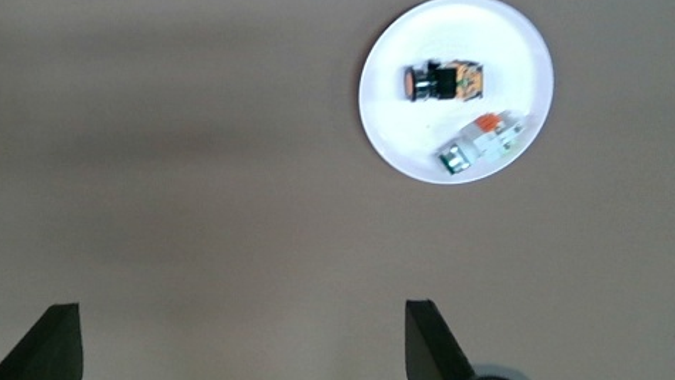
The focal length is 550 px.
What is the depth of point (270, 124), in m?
0.55
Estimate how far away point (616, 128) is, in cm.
54.9
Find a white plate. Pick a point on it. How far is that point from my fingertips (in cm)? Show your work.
Where the fingertips would meet: at (242, 312), depth ≈ 16.4 cm
White plate: at (454, 27), depth ≈ 52.0 cm
Ahead = object depth - fingertip depth = 52.0 - 16.4 = 35.6 cm
Right of the fingertips ≈ 17.6 cm
Down from the fingertips ≈ -13.9 cm
Straight-line distance = sqrt(ahead^2 + right^2 + down^2) = sqrt(35.6^2 + 17.6^2 + (-13.9)^2) = 42.1 cm
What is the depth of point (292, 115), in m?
0.55
